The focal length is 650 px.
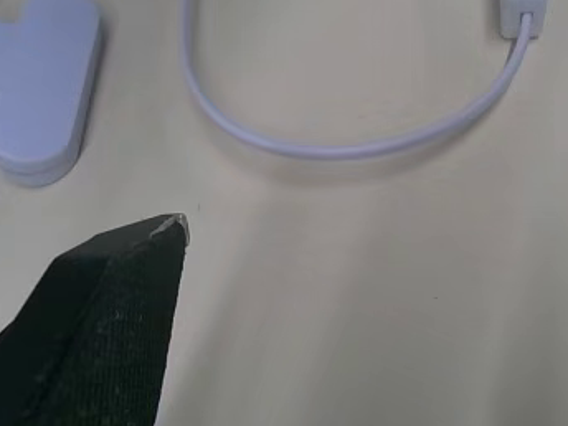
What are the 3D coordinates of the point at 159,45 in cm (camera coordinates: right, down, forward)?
(-4.5, -6.1, 24.0)

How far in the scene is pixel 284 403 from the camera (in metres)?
0.173

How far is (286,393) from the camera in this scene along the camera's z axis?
17.4 centimetres

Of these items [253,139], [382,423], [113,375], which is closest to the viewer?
[113,375]

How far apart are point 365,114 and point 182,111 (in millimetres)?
62

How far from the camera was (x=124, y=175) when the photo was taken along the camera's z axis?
216 mm

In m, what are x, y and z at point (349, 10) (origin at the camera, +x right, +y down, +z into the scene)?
(0.024, -0.074, 0.232)

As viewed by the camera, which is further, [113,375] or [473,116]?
[473,116]

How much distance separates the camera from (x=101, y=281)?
0.250 feet

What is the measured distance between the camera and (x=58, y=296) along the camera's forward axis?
0.246 ft

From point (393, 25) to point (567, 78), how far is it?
0.063 metres

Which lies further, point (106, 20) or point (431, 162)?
point (106, 20)

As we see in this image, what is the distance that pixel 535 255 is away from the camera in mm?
178

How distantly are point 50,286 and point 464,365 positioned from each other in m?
0.121

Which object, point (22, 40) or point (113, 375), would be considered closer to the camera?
point (113, 375)

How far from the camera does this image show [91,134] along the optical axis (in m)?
0.227

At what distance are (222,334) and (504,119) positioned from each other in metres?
0.108

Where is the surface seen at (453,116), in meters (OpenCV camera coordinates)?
(0.053, -0.030, 0.200)

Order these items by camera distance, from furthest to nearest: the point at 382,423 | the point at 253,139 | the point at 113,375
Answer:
the point at 253,139 → the point at 382,423 → the point at 113,375

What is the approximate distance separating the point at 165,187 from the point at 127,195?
0.012m

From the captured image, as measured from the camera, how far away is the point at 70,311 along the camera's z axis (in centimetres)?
7.2

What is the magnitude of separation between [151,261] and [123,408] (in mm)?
20

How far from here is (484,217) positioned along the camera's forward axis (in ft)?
0.611
